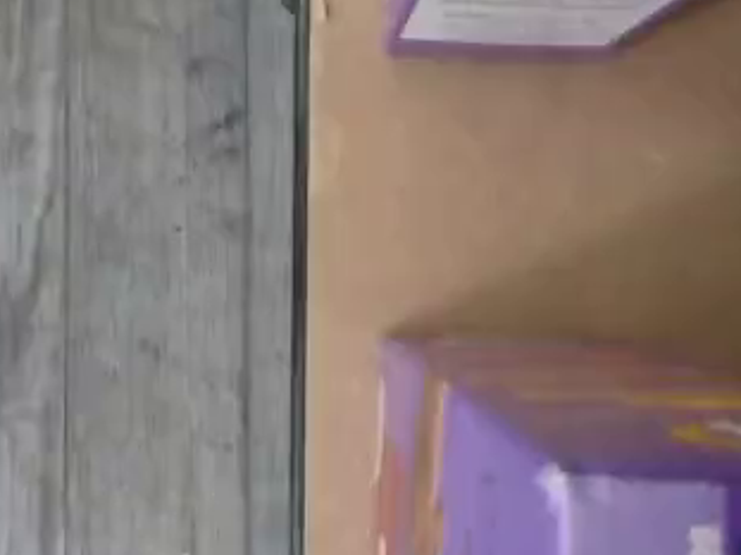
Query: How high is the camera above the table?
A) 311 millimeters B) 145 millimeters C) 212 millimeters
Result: A)
